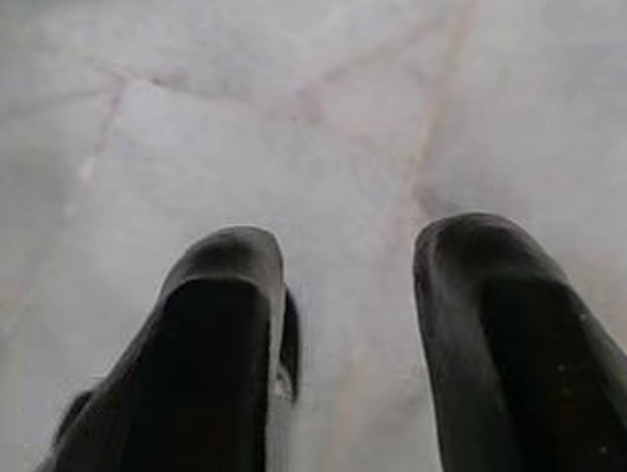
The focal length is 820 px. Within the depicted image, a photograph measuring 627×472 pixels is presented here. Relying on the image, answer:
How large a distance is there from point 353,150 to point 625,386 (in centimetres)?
57.6

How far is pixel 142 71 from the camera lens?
64.1cm

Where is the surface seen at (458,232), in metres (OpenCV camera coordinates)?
(0.017, 0.000, 0.095)

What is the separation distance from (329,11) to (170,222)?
0.691ft

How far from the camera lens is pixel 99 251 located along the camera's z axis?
0.646 m

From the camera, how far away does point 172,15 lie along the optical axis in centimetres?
63.9

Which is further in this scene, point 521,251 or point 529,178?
point 529,178

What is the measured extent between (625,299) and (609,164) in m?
0.105

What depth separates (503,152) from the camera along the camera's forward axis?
2.088 feet

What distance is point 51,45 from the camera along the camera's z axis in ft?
2.102

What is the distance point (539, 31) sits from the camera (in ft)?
2.085

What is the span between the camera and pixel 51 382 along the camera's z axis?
652 millimetres

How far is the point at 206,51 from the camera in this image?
2.098 ft

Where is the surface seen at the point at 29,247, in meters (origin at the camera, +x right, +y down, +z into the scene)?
(-0.229, 0.009, 0.647)

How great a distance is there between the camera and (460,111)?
63.7 cm

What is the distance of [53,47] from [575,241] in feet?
1.447

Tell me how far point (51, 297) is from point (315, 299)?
8.31 inches

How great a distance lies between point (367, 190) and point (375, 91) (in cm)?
7.8

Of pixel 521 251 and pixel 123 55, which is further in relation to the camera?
pixel 123 55

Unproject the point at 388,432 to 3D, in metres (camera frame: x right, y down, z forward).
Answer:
(0.057, 0.152, 0.651)
